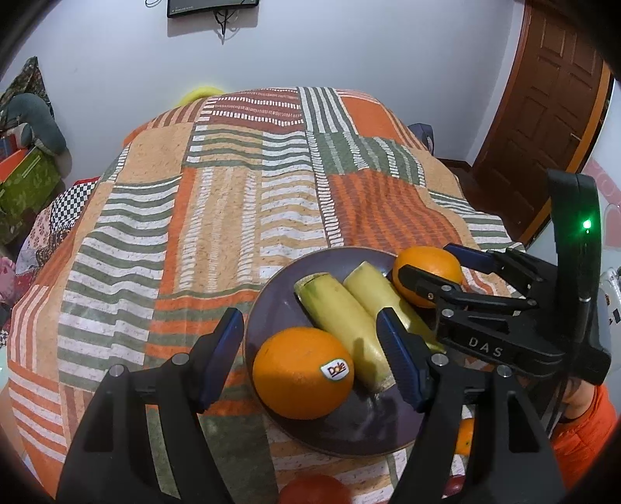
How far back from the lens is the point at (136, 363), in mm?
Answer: Around 146 millimeters.
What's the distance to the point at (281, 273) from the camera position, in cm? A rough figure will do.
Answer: Around 21 centimeters.
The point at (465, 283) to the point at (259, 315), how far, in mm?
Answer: Somewhere around 227 millimeters.
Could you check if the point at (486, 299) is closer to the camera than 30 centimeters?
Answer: Yes.
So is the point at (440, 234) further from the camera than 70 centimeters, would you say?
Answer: No.
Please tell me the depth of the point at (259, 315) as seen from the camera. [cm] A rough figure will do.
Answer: About 19 centimeters.
